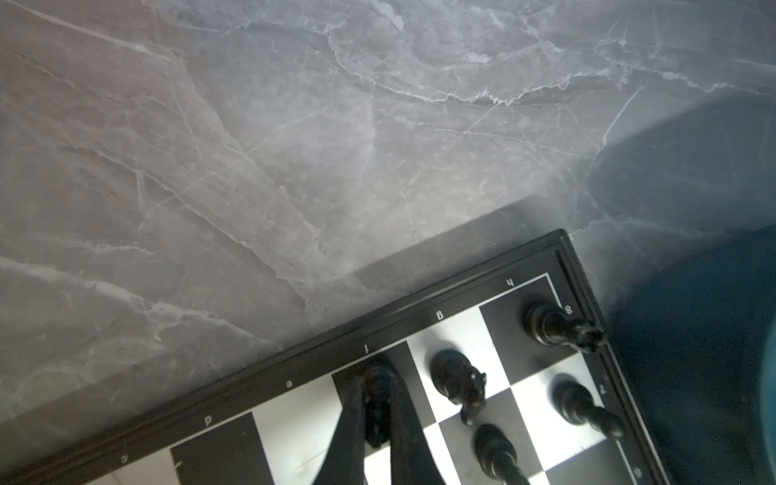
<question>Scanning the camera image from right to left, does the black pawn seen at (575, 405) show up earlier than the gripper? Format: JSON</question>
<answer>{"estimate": "yes"}</answer>
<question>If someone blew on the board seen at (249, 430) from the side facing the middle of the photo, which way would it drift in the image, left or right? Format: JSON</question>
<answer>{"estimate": "left"}</answer>
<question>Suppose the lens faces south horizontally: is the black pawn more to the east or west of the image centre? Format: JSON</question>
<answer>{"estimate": "west"}</answer>
